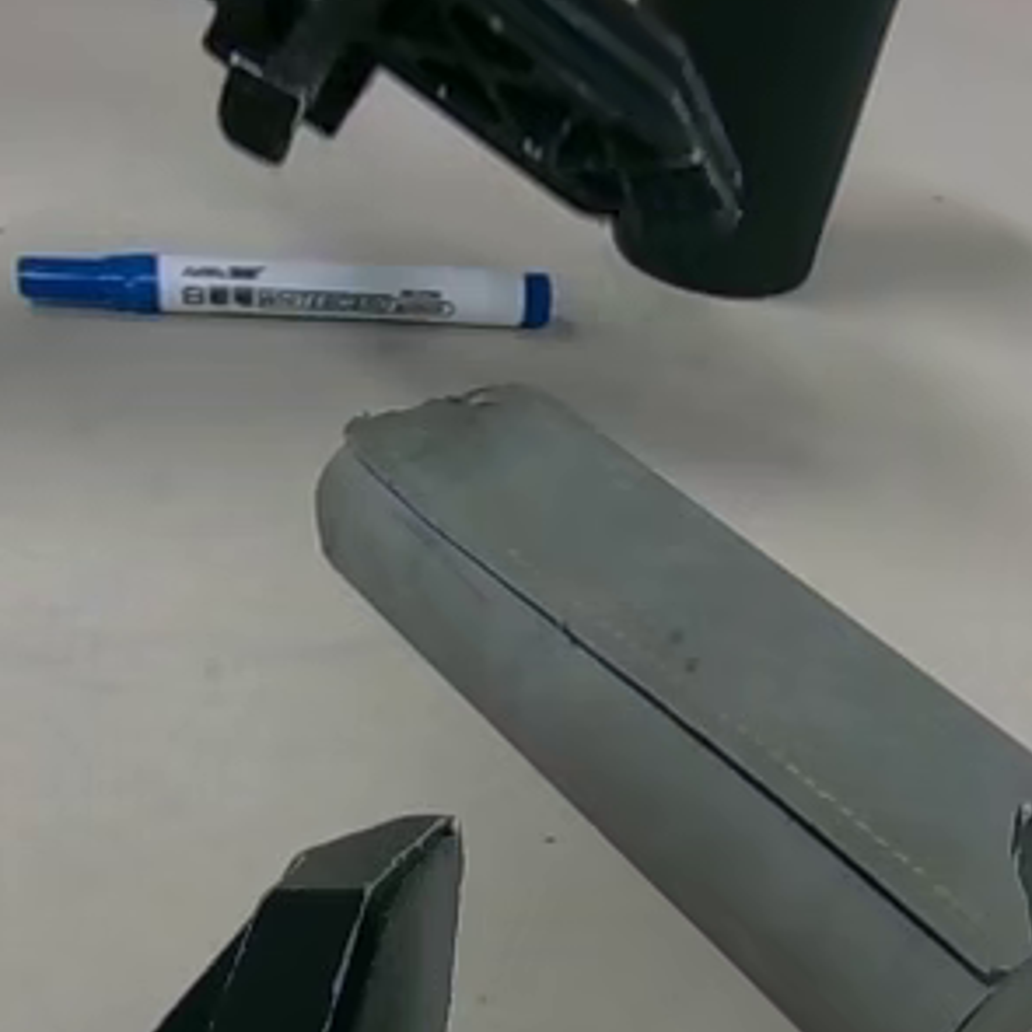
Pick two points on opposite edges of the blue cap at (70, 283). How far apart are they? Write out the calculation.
Actual span ≈ 3.2 cm
Edges: (19, 283), (155, 283)
Span in the image = 155 - 19 = 136 px
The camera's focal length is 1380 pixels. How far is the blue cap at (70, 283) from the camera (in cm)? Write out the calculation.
Depth = focal length * actual span / span in the image = 1380 * 3.2 / 136 = 32.5 cm
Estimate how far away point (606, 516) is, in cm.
23.9
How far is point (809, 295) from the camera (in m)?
0.402
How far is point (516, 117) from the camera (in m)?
0.256
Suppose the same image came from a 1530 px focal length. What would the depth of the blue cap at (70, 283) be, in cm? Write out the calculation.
Depth = focal length * actual span / span in the image = 1530 * 3.2 / 136 = 36.0 cm
